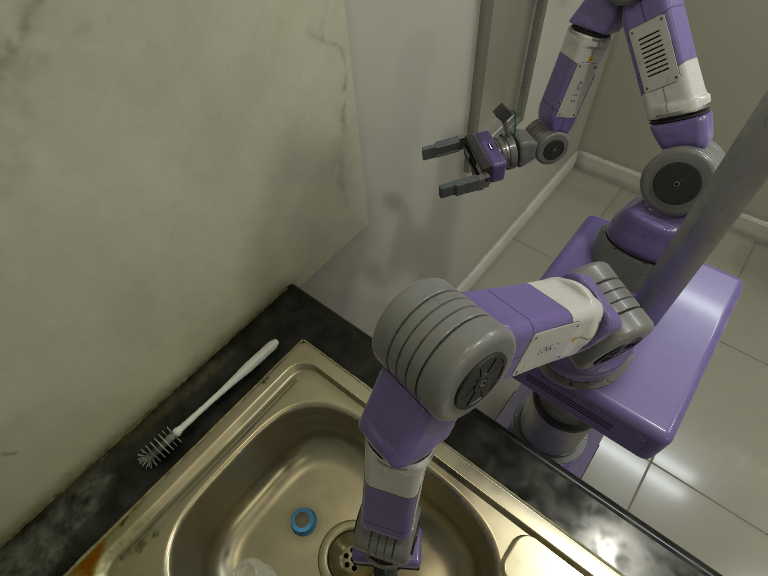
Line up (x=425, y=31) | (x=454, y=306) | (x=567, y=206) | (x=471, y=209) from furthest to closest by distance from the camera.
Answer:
(x=567, y=206), (x=471, y=209), (x=425, y=31), (x=454, y=306)

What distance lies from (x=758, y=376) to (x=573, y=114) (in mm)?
1485

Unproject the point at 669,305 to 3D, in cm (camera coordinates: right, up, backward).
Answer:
(44.9, -2.8, -75.7)

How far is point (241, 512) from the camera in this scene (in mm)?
854

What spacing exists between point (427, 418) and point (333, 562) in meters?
0.577

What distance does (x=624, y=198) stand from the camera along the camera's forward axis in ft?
7.611

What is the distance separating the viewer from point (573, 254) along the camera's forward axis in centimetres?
91.2

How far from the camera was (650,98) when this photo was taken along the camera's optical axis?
755 mm

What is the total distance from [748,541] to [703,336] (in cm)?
109.8

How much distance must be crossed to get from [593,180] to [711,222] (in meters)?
1.956

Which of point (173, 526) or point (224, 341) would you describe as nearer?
point (173, 526)

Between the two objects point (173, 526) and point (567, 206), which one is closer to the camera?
point (173, 526)

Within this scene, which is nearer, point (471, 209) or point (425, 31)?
point (425, 31)

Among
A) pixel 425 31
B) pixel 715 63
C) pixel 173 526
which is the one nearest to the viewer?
pixel 173 526

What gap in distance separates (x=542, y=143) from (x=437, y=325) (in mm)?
658

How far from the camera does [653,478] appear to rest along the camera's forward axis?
156.3cm

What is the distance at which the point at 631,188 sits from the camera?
92.26 inches

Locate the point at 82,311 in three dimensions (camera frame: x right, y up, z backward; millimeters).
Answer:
(-393, -31, -627)

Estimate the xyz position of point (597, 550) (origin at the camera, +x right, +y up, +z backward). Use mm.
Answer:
(297, -365, -668)

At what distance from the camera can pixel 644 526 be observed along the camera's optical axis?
0.684 meters

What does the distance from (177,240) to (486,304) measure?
47.5 centimetres

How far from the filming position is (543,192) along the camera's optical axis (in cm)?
224.5

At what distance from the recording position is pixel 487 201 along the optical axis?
1714 mm
